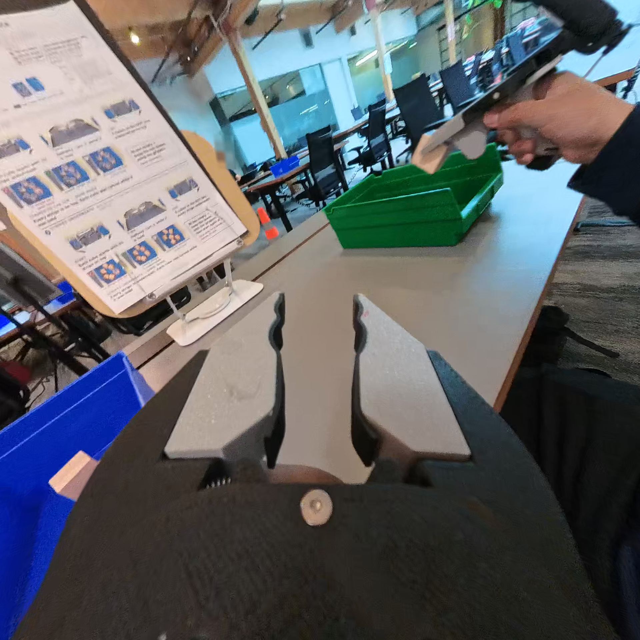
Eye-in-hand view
Q1. ok so the spot at (93, 243) and the spot at (173, 592), which one is further away from the camera in this shot
A1. spot at (93, 243)

Q2. The spot at (602, 248) is how far from the spot at (93, 1)? Give it in centimetres. Round it.
A2. 628

Q3. What is the depth value of the spot at (602, 248)? Give it in centimetres. Round it.
A3. 139

Q4. Order the spot at (93, 1) and the spot at (207, 357) by distance to the camera: which is closest?
A4. spot at (207, 357)

Q5. Between the spot at (371, 224) and the spot at (398, 165), which is further from where the shot was taken?
A5. spot at (398, 165)

